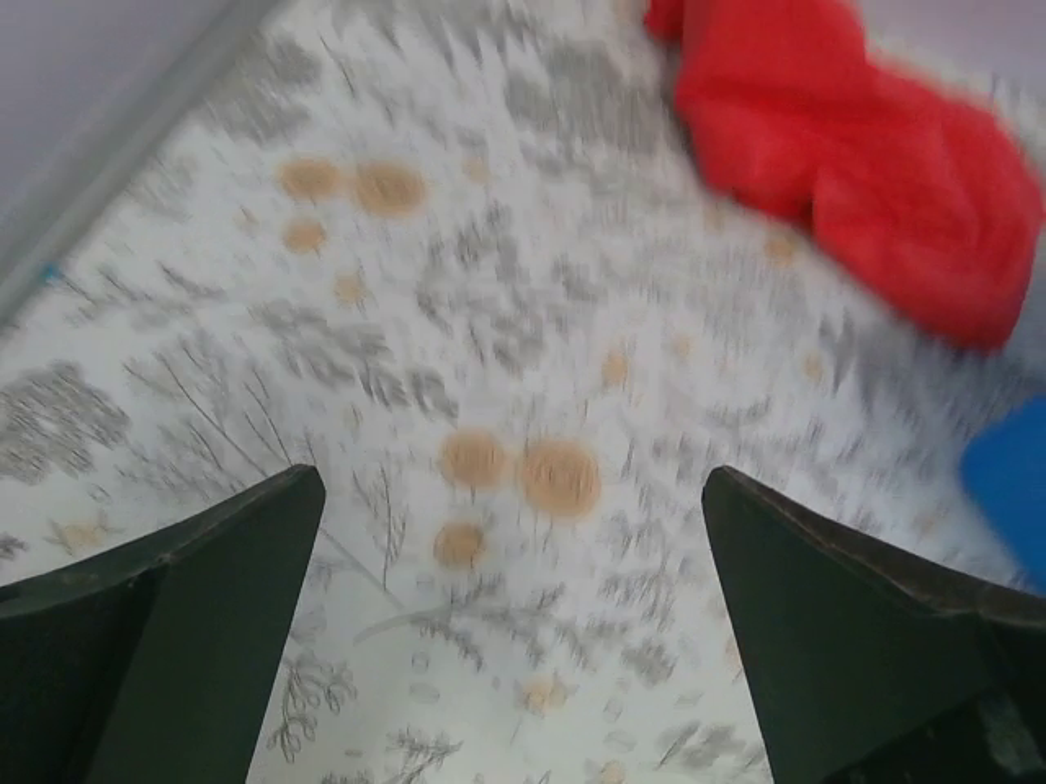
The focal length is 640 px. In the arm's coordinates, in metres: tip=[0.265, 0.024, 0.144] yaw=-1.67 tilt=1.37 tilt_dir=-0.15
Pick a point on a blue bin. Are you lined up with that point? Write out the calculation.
Blue bin: at (1004, 461)
Where the gripper would land if it went straight down: (450, 590)
Gap right in the picture ≈ 0.265 m
Gap up in the picture ≈ 0.064 m
Picture right, in the arm's axes = (cos(yaw), sin(yaw)) = (cos(-1.67), sin(-1.67)) = (-0.099, -0.995)
Picture up, in the arm's axes = (-sin(yaw), cos(yaw)) = (0.995, -0.099)
Move = gap right × picture right + gap up × picture up = 0.265 × (-0.099, -0.995) + 0.064 × (0.995, -0.099) = (0.037, -0.270) m
New position = tip + move = (0.265, 0.024) + (0.037, -0.270) = (0.302, -0.246) m
Distance to move = √(0.037² + (-0.270)²) = 0.273 m
Lined up (within 0.02 m)? 0.273 ≥ 0.02, so no
